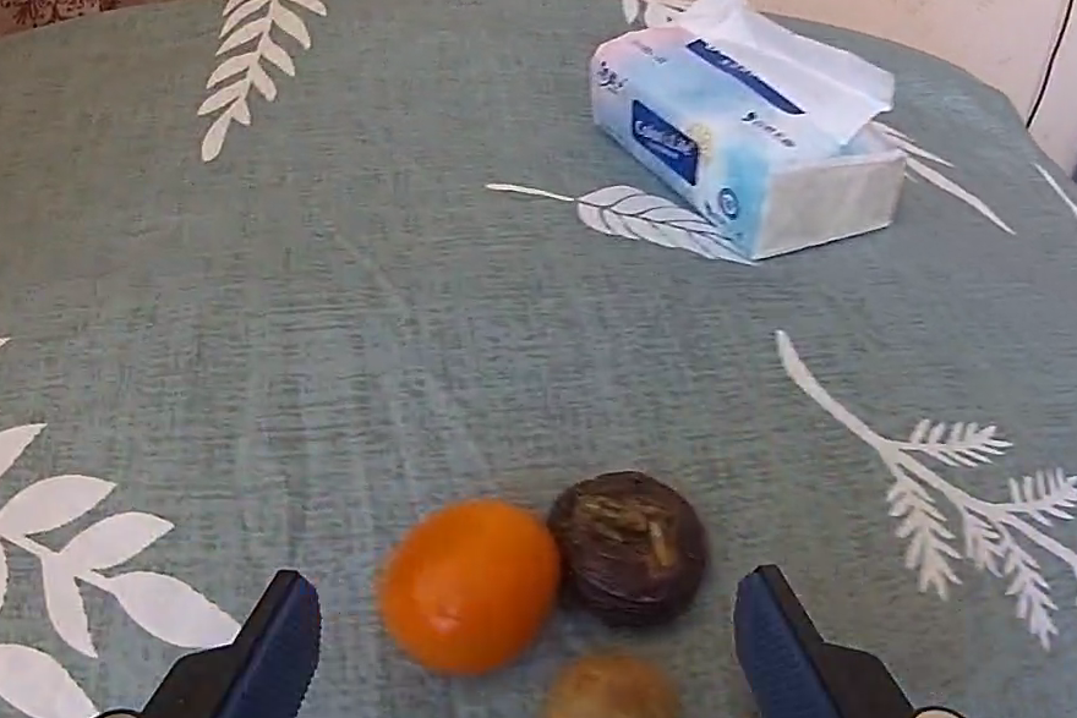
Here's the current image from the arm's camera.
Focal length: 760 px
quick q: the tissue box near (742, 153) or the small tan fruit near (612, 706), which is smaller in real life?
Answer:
The small tan fruit
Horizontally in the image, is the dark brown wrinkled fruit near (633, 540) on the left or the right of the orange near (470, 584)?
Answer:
Right
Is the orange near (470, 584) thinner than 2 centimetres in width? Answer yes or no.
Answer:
No
